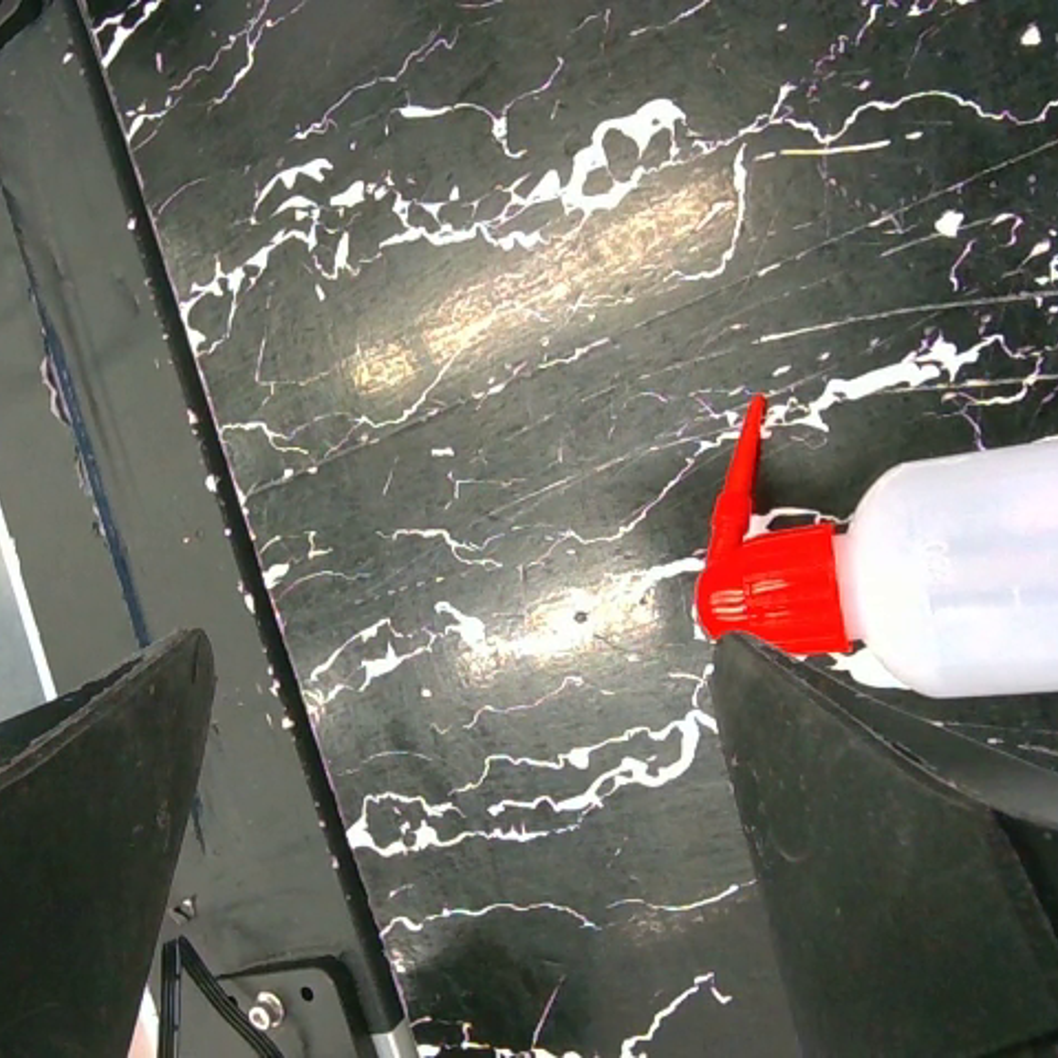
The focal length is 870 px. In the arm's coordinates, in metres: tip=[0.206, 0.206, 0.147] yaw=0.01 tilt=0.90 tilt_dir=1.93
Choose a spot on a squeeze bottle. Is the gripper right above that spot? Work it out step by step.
Squeeze bottle: at (1001, 571)
Spot straight below the gripper: (639, 581)
Error right in the image ≈ 0.093 m
Error up in the image ≈ 0.009 m
Image right, in the arm's axes = (cos(yaw), sin(yaw)) = (cos(0.01), sin(0.01)) = (1.000, 0.010)
Image up, in the arm's axes = (-sin(yaw), cos(yaw)) = (-0.010, 1.000)
Move = error right * image right + error up * image up = 0.093 * (1.000, 0.010) + 0.009 * (-0.010, 1.000) = (0.093, 0.010) m
Target = tip + move = (0.206, 0.206) + (0.093, 0.010) = (0.299, 0.216) m
Length of the move = sqrt(0.093^2 + 0.010^2) = 0.094 m
Lined up (within 0.02 m)? 0.094 >= 0.02, so no
